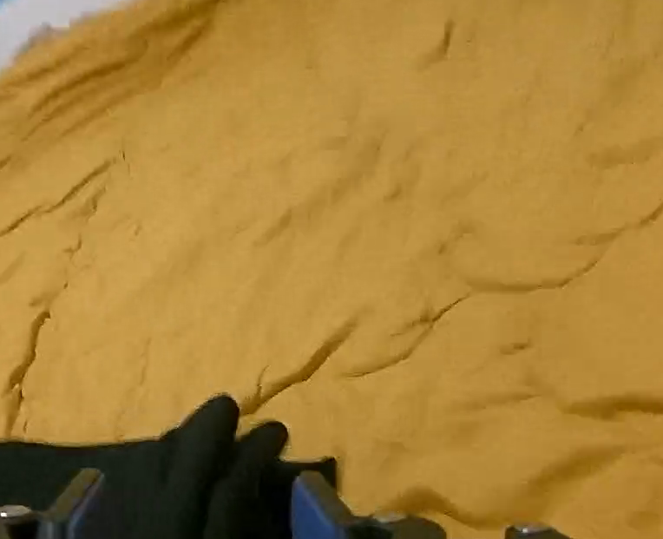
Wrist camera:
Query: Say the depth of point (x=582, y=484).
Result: 0.220 m.
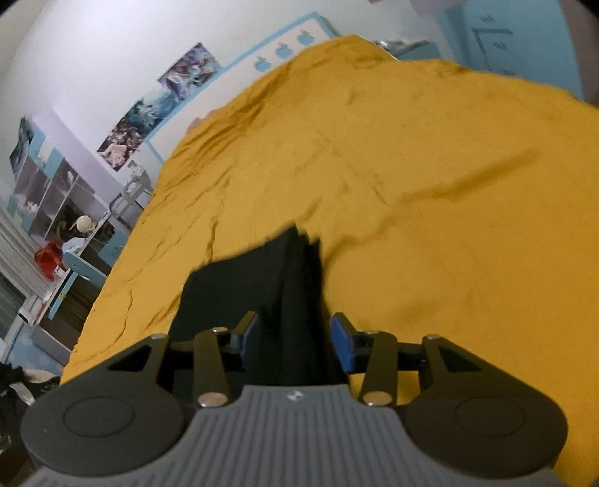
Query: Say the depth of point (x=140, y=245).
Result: 1.136 m.
